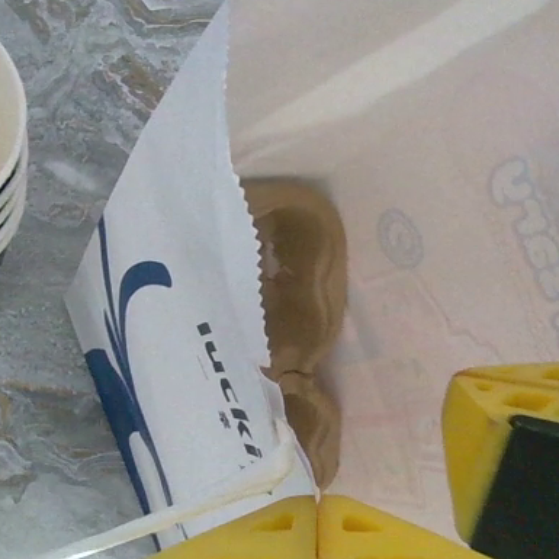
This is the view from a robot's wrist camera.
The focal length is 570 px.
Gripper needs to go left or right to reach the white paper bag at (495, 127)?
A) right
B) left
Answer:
A
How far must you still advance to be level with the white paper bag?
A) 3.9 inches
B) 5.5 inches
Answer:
B
